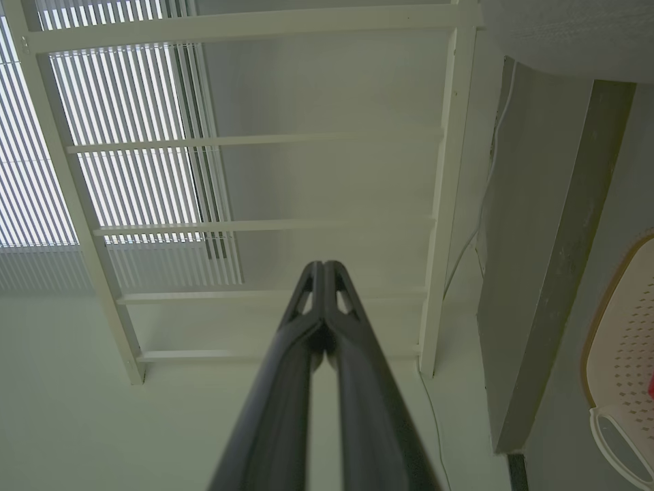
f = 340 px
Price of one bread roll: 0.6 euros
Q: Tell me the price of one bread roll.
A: One bread roll costs 0.6 euros.
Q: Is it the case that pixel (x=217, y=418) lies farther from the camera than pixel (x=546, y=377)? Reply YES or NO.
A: YES
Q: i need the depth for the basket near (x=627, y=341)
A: 46.5 cm
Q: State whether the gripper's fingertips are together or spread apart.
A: Together at the tips
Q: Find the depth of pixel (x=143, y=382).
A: 98.1 cm
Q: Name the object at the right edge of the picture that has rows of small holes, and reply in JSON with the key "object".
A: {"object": "basket"}
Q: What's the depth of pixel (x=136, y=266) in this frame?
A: 102.8 cm
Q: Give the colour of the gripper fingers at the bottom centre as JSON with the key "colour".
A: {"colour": "dark grey"}
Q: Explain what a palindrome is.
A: A palindrome is a word or phrase that reads the same backwards as forwards, such as "level".
